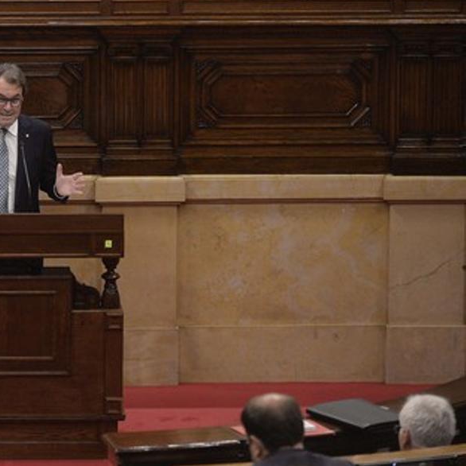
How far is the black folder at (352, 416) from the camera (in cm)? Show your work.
Edge pixels: (306, 410), (398, 418)
Actual size ≈ 34.3 cm
Apparent size = sqrt((398 - 306)^2 + (418 - 410)^2) = 92 px
Focal length ≈ 3660 px
Distance from the camera = focal length * actual size / apparent size = 3660 * 34.3 / 92 = 1364.5 cm
